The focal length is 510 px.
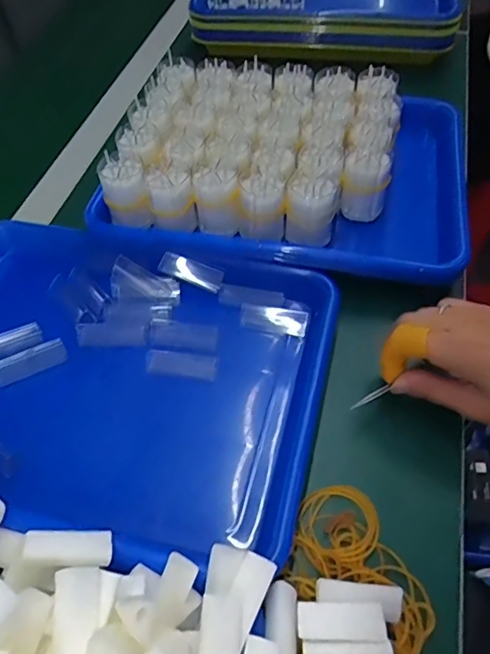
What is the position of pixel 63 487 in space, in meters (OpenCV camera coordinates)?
(-0.121, 0.107, 0.341)

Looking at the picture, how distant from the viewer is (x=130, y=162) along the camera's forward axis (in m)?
0.443

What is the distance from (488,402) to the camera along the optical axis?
321 mm

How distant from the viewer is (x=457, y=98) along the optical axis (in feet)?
2.242

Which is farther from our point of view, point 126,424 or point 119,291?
point 119,291

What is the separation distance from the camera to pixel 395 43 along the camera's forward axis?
2.166 feet

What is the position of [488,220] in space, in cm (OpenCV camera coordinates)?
(60.1, -26.3, 126.4)

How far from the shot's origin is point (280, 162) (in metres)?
0.439

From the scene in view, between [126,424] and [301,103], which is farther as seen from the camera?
[301,103]

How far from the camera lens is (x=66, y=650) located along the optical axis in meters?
0.227

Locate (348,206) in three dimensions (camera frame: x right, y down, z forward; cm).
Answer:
(9.6, -11.1, 47.3)

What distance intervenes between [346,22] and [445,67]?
0.145m

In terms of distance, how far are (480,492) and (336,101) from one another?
0.428 metres

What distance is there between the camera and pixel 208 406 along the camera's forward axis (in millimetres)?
380

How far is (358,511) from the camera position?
33.3 cm

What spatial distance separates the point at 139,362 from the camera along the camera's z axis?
1.307 ft

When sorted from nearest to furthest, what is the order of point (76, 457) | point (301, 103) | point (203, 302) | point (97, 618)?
1. point (97, 618)
2. point (76, 457)
3. point (203, 302)
4. point (301, 103)

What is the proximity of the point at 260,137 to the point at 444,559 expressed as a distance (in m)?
0.367

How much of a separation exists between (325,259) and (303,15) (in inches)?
16.97

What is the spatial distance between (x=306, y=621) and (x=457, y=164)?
1.414 ft

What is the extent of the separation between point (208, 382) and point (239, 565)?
14.7 centimetres

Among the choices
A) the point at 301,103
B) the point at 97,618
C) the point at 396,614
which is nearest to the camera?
the point at 97,618

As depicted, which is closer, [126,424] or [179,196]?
[126,424]
